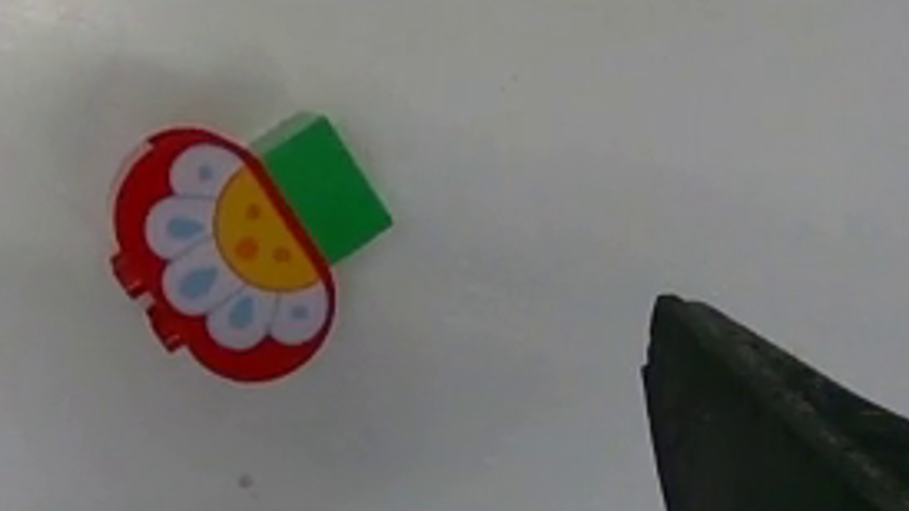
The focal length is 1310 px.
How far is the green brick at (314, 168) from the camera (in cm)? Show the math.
Actual size: about 3.4 cm
Opposite edges: (285, 125), (365, 243)
Size in the image = sqrt((365 - 285)^2 + (243 - 125)^2) = 143 px
Depth = focal length * actual size / size in the image = 1310 * 3.4 / 143 = 31.1 cm
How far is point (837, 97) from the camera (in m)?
0.369
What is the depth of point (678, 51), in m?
0.358
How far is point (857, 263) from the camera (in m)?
0.376
